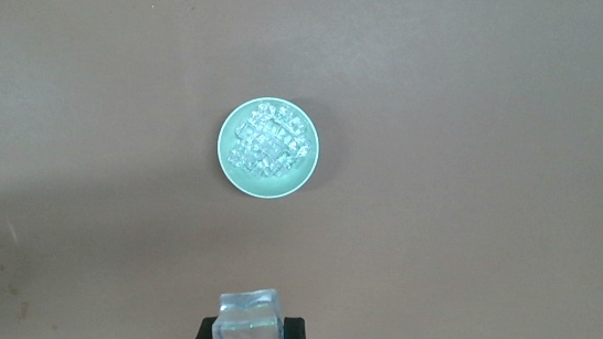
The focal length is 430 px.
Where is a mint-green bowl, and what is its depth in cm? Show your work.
Pixel: (279, 186)
Opposite edges: (268, 97), (268, 198)
Size in pixels = 198 - 97 = 101 px
Physical size: about 13.6 cm
Distance = focal length * physical size / size in pixels = 430 * 13.6 / 101 = 57.9 cm
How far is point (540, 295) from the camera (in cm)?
66.1
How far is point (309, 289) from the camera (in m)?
0.662
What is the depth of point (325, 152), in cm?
61.9
